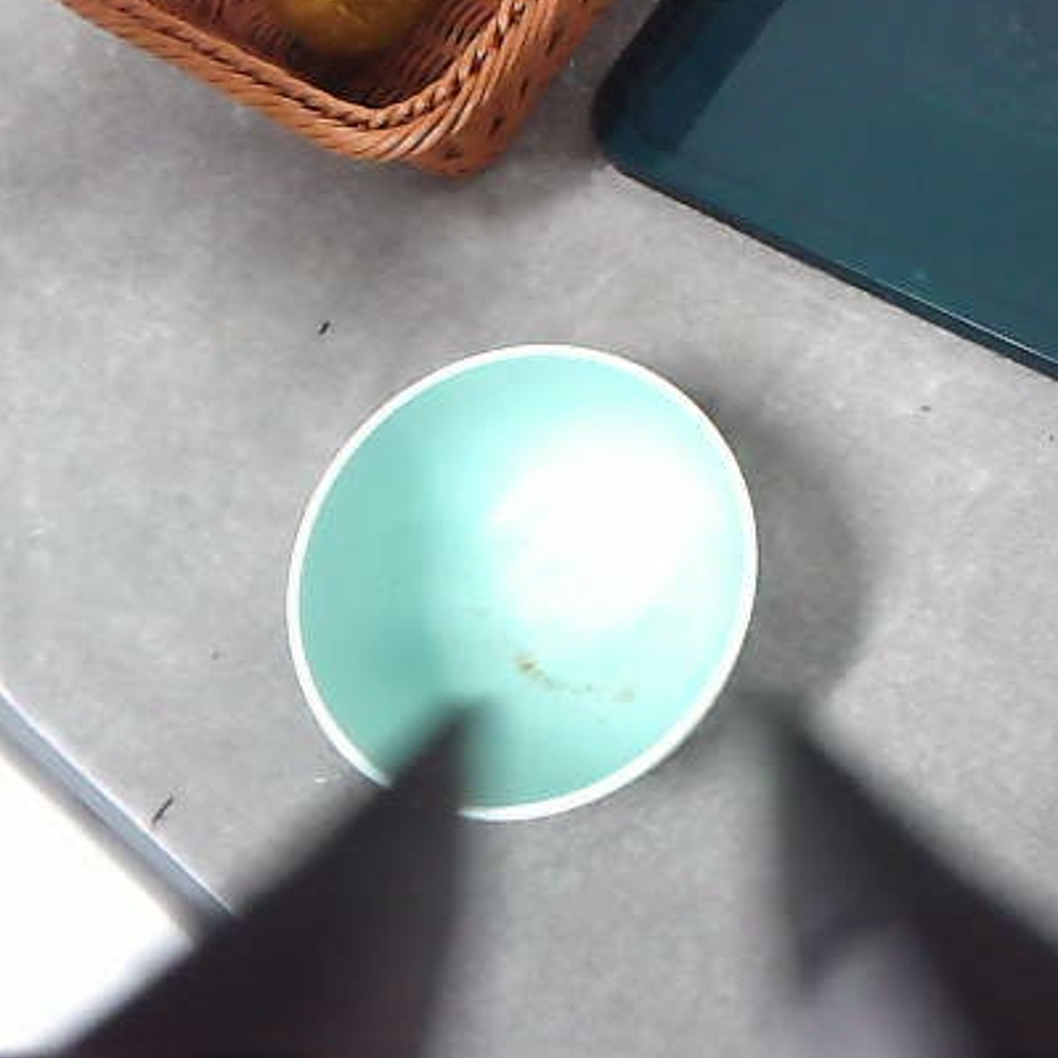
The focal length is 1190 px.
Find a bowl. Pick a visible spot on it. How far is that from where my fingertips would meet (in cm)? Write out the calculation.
Where the fingertips would meet: at (622, 732), depth ≈ 12.3 cm
Bowl: at (529, 539), depth ≈ 35.7 cm
Ahead = object depth - fingertip depth = 35.7 - 12.3 = 23.4 cm
Right of the fingertips ≈ -2.6 cm
Down from the fingertips ≈ -0.1 cm
Straight-line distance = sqrt(ahead^2 + right^2 + down^2) = sqrt(23.4^2 + (-2.6)^2 + (-0.1)^2) = 23.5 cm
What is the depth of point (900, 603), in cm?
32.3
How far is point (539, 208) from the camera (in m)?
0.40
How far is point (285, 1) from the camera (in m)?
0.40
